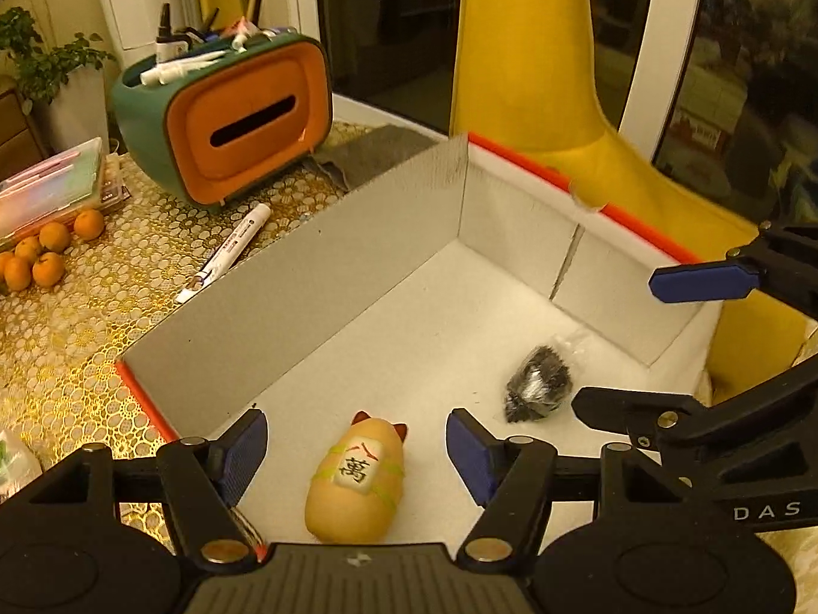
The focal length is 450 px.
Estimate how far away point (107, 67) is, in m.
1.28
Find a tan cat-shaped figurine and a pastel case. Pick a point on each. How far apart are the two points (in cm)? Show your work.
Tan cat-shaped figurine: at (357, 482), depth ≈ 21.1 cm
Pastel case: at (44, 190), depth ≈ 40.9 cm
Offset across the image ≈ 41.9 cm
Depth offset = 40.9 - 21.1 = 19.8 cm
Straight-line distance = √(offset across the image² + depth offset²) = √(41.9² + 19.8²) = 46.3 cm
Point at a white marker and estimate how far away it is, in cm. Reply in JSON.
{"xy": [224, 253], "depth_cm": 37.6}
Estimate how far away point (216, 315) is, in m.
0.23
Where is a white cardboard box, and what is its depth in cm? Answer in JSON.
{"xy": [302, 283], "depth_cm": 26.9}
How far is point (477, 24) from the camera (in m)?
0.41
